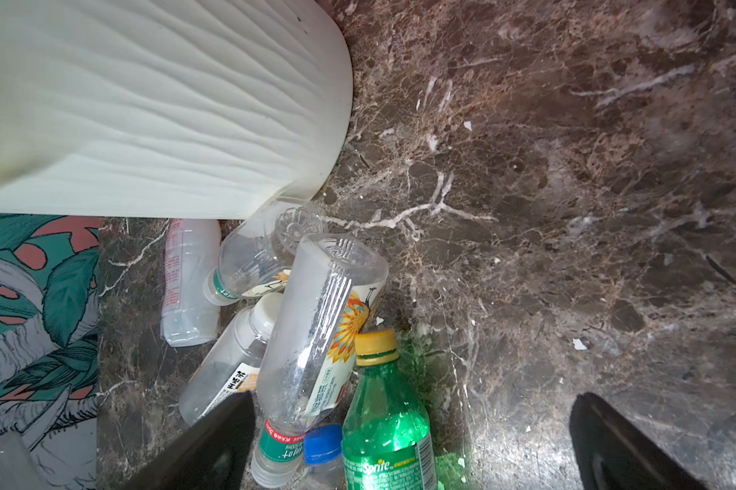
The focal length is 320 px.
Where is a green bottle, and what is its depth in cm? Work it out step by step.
Position in the image: (387, 445)
Opposite edges: (343, 423), (426, 412)
Size in the image = √((426 − 343)² + (423 − 412)²) = 84 px
Physical size ≈ 5.6 cm
Depth = focal length × physical size / size in the image = 320 × 5.6 / 84 = 21.3 cm
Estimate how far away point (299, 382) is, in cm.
22.9
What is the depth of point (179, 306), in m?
0.327
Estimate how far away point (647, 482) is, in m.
0.065
